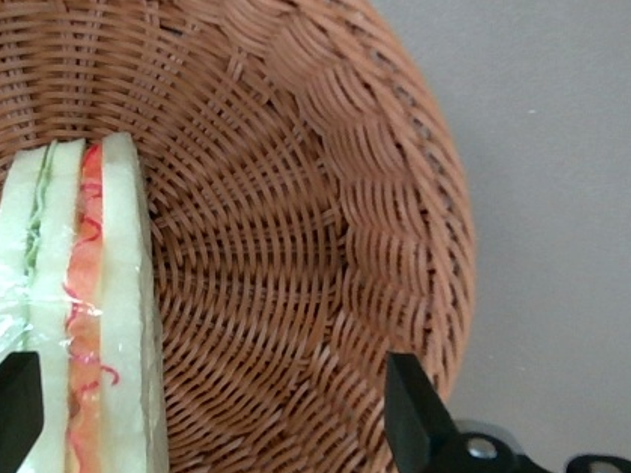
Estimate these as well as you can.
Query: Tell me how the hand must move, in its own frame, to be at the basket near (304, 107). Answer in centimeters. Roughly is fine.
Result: 3 cm right / 7 cm up / 7 cm forward.
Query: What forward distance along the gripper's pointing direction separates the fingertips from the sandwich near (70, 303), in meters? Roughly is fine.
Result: Roughly 0.02 m.
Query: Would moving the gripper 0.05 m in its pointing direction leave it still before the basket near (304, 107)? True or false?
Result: True.
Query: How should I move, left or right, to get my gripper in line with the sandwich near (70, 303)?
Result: Left.
